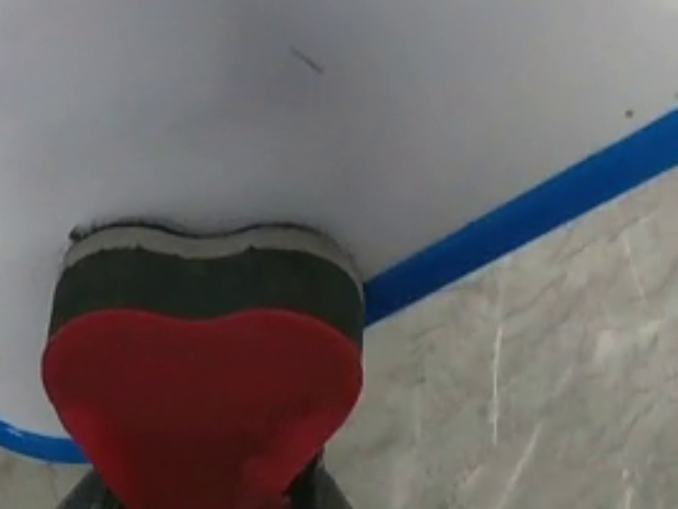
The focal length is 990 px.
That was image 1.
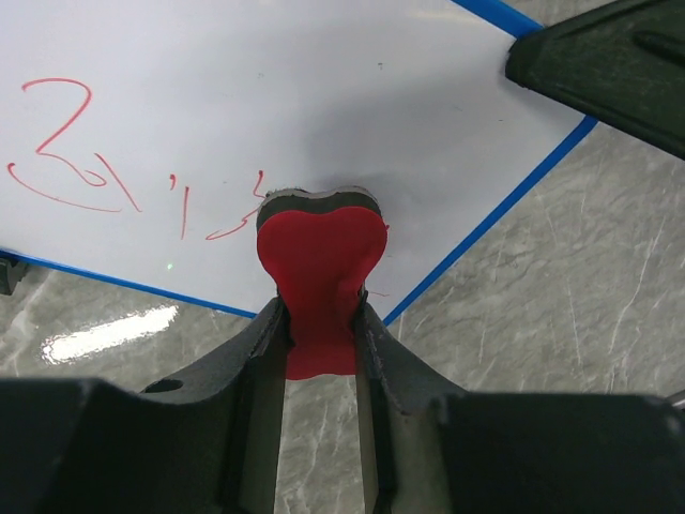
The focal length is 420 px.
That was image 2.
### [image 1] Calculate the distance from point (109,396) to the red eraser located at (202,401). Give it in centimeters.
Estimated: 1.2 cm.

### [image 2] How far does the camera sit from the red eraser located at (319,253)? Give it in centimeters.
The depth is 12.1 cm.

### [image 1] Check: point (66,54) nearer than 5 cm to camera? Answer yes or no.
no

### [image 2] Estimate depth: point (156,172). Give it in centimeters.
Looks like 18.1 cm.

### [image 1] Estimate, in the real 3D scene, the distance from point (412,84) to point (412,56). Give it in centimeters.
That's roughly 0.3 cm.

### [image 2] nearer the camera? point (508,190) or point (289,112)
point (289,112)

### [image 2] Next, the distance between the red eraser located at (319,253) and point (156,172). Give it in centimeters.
~10.1 cm

